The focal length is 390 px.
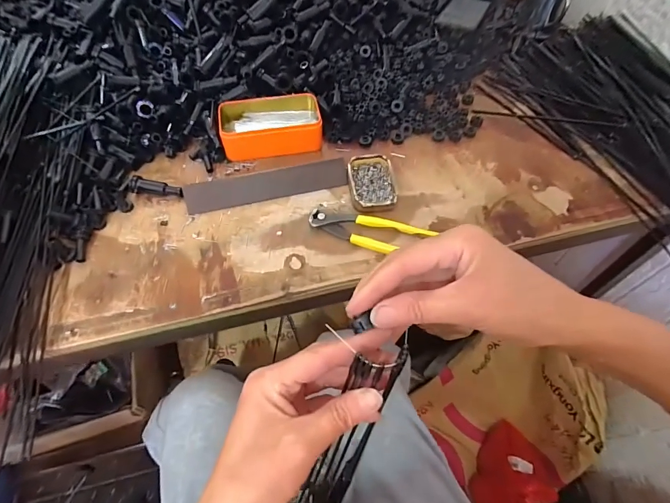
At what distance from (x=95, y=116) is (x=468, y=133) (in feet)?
1.737

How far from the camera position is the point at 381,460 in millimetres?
414

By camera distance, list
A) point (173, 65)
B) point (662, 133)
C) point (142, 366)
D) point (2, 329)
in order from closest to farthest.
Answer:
point (2, 329)
point (662, 133)
point (173, 65)
point (142, 366)

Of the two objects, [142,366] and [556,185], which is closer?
[556,185]

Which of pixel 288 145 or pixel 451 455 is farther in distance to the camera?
pixel 451 455

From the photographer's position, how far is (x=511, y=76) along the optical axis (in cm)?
64.0

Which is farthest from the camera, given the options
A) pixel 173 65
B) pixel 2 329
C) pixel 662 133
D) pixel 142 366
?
pixel 142 366

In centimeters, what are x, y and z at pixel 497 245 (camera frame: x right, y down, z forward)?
(9.7, -0.4, 23.1)

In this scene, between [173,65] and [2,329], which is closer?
[2,329]

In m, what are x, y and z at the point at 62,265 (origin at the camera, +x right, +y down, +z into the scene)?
(-0.323, 0.017, 0.457)

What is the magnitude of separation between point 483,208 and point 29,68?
0.649 m

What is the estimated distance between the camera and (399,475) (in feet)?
1.336

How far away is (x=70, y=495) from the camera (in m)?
0.957

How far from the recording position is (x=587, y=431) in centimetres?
80.0

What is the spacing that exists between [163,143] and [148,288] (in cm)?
23.0

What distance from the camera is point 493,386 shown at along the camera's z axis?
1.010 metres

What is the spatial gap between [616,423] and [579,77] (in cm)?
71.0

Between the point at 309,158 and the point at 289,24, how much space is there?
219 mm

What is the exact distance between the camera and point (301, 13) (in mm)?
615

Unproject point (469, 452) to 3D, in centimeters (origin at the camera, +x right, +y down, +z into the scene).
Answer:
(34.6, 51.6, 99.0)

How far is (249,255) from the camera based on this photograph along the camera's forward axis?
47.5 centimetres

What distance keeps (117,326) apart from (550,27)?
0.852 metres

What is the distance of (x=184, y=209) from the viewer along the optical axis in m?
0.508
